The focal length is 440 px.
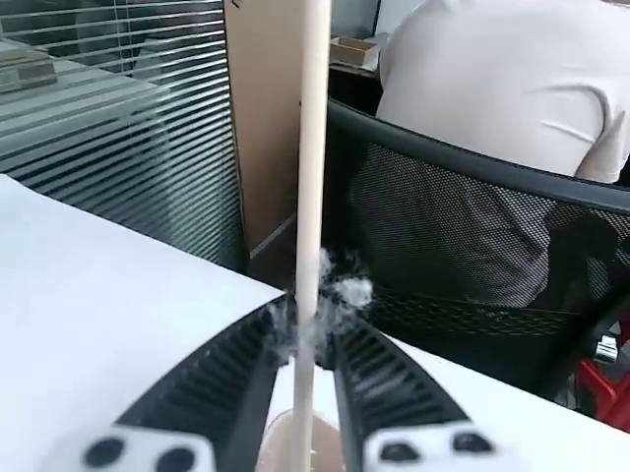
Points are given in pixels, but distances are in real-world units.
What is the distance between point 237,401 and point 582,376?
4.724 ft

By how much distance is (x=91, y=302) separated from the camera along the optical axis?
17.53 inches

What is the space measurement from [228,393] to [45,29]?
2.930 feet

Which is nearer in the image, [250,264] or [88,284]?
[88,284]

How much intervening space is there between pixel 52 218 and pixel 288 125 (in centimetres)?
85.7

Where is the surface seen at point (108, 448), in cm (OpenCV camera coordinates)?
(-3.6, 3.5, 7.4)

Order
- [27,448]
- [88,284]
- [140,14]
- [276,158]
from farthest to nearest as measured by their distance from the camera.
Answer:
[276,158], [140,14], [88,284], [27,448]

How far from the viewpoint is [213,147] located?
1156mm

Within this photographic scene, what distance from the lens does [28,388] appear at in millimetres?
362

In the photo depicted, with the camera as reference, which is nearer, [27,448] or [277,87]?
[27,448]

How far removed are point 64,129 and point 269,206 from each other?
646 millimetres

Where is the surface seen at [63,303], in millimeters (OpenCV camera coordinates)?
(-256, 66, 438)

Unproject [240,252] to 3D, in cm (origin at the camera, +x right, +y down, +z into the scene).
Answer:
(-26.2, 5.0, 139.2)

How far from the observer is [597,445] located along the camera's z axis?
38.3 cm

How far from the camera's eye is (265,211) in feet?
4.500

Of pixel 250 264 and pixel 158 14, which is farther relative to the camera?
pixel 250 264

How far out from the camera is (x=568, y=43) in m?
0.663

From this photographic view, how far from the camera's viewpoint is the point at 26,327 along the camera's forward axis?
0.408 meters

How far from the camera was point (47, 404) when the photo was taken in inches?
13.92

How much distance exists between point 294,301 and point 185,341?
0.329 metres

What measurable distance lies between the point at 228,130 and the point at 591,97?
0.836 m

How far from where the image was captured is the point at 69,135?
82.7 cm

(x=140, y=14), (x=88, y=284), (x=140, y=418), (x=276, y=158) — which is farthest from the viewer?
(x=276, y=158)
